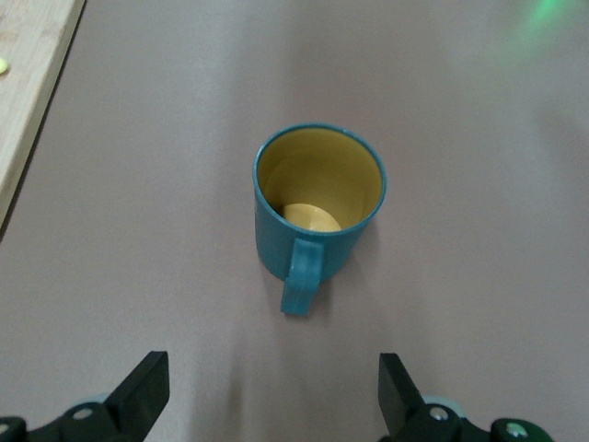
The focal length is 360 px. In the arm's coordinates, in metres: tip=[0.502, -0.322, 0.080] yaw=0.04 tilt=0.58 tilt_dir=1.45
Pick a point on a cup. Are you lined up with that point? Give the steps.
Cup: at (319, 179)
Where the gripper would land: (270, 375)
Gap right in the picture ≈ 0.034 m
Gap up in the picture ≈ 0.135 m
Picture right, in the arm's axes = (cos(yaw), sin(yaw)) = (cos(0.04), sin(0.04)) = (0.999, 0.040)
Picture up, in the arm's axes = (-sin(yaw), cos(yaw)) = (-0.040, 0.999)
Move = gap right * picture right + gap up * picture up = 0.034 * (0.999, 0.040) + 0.135 * (-0.040, 0.999) = (0.029, 0.136) m
Goal = tip + move = (0.502, -0.322) + (0.029, 0.136) = (0.531, -0.186) m
Distance to move = sqrt(0.029^2 + 0.136^2) = 0.139 m
Lined up (within 0.02 m)? 0.139 >= 0.02, so no
